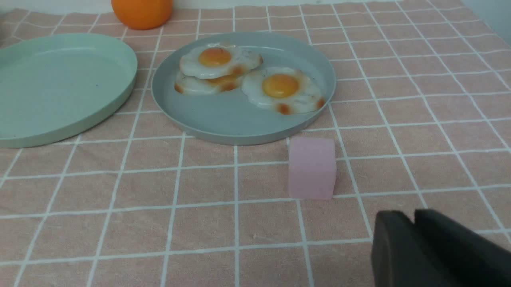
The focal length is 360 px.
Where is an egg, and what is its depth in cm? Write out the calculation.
Pixel: (282, 88)
Opposite edges: (242, 90), (320, 90)
Size in pixels = 320 - 242 = 78 px
Actual size ~ 8.1 cm
Depth = focal length * actual size / size in pixels = 360 * 8.1 / 78 = 37.4 cm
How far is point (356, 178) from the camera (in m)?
0.29
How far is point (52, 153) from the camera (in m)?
0.31
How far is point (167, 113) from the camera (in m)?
0.32
